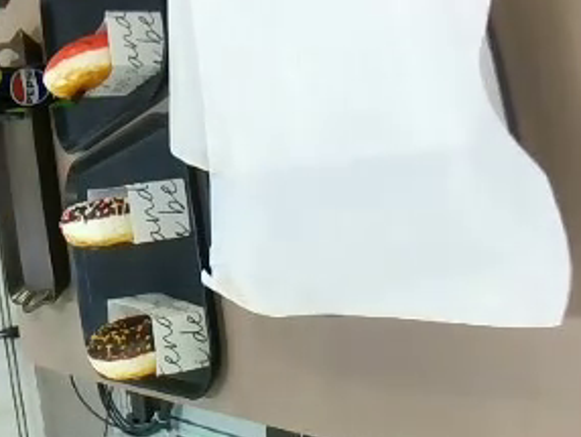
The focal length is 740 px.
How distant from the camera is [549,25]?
330 millimetres

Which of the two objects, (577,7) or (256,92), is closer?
(577,7)

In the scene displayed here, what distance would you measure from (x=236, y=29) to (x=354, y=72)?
0.367 feet

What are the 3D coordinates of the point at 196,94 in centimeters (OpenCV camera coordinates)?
(-6.4, -8.7, 51.3)

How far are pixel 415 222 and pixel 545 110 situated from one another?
3.33 inches

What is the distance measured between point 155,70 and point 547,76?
356mm

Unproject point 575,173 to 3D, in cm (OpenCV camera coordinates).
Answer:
(13.3, -2.2, 32.8)

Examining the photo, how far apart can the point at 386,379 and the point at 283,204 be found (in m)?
0.123

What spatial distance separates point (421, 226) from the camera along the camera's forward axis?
0.364m

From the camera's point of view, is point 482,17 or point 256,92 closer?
point 482,17

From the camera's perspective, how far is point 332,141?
411 millimetres

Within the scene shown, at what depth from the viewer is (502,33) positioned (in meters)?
0.350

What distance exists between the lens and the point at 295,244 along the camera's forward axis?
444 mm

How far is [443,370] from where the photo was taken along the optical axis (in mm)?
405

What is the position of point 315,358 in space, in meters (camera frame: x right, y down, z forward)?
(0.019, 0.094, 0.499)

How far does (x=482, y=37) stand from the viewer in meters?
0.321

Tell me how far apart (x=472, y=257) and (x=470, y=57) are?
0.295 feet

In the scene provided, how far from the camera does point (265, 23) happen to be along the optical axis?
1.463 ft

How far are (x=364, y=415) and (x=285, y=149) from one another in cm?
17.4

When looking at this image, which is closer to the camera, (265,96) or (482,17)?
(482,17)

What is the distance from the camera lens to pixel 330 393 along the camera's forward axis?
48.7 cm
